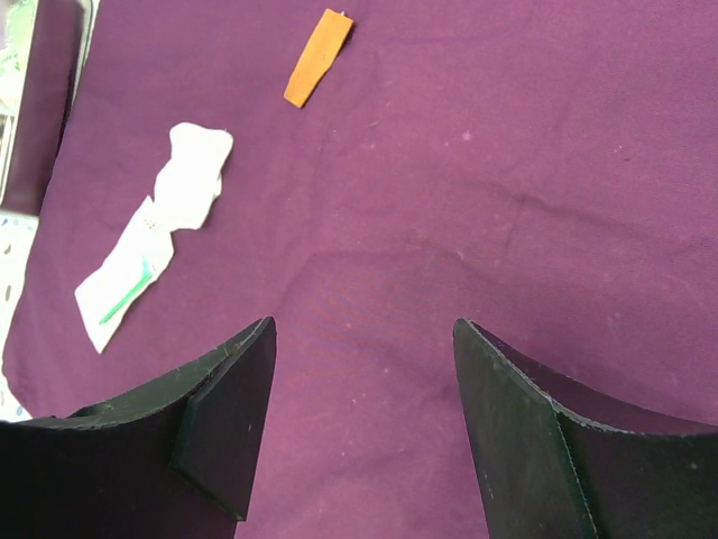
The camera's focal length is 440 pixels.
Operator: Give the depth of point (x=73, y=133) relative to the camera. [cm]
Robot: 40.2
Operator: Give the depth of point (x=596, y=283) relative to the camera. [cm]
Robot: 17.9
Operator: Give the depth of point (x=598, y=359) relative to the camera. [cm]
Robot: 17.7
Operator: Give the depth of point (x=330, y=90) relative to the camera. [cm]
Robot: 25.6
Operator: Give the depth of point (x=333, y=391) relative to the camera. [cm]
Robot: 23.9
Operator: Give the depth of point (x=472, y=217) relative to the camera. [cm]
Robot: 20.8
